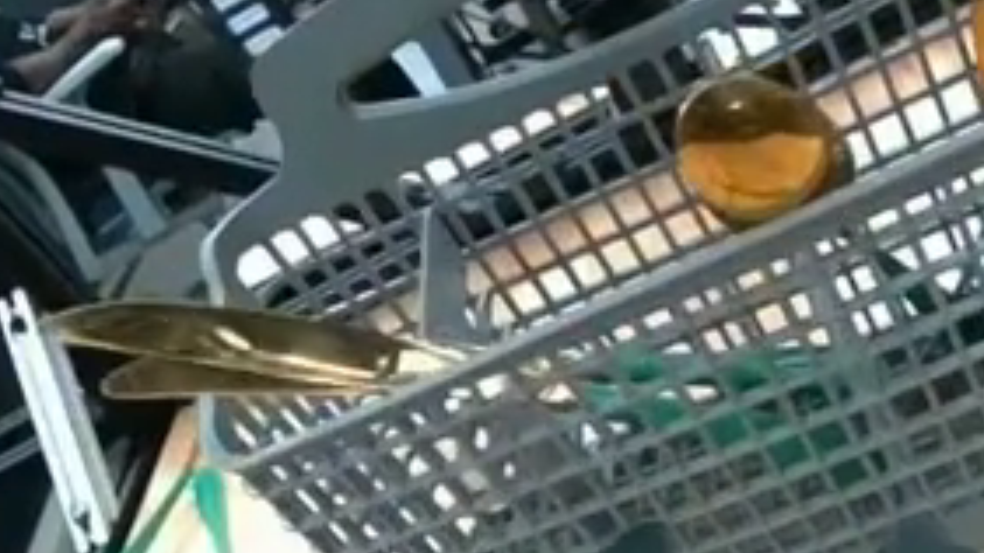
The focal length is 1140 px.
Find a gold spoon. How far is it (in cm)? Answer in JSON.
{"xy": [765, 162], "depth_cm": 26.1}
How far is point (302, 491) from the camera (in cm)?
30.6
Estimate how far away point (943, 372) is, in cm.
29.6
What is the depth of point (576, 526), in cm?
32.1
